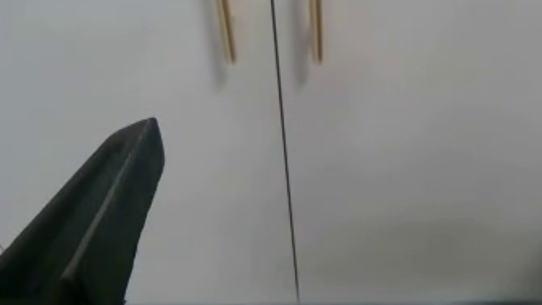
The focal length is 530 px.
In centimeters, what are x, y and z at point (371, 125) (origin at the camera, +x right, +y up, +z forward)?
(10.8, 2.9, 55.3)

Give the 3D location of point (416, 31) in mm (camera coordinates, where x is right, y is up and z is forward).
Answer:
(136, 113, 479)

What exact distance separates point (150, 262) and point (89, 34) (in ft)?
1.173

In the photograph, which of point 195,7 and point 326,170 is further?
point 326,170

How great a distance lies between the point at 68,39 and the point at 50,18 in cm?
2.4

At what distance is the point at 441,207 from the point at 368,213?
90 mm

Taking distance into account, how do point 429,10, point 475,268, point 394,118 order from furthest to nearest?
point 475,268, point 394,118, point 429,10

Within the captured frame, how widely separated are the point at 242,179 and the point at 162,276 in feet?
0.810

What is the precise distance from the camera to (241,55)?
1.659 feet

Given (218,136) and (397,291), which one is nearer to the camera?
(218,136)

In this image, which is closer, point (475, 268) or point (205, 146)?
point (205, 146)

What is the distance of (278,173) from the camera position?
609 millimetres

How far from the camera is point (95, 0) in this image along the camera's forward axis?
1.586 feet

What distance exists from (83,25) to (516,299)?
695 millimetres

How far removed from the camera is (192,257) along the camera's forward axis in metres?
0.735

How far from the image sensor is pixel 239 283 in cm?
78.2

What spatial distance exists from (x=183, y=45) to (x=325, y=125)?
165 millimetres

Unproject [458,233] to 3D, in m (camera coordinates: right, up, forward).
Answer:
(0.244, -0.105, 0.660)

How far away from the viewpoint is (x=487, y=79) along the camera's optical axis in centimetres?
50.8

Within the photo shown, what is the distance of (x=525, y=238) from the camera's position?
0.651 m

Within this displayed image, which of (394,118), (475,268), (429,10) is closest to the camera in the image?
(429,10)

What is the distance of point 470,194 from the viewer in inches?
24.02

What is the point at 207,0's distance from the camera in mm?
474
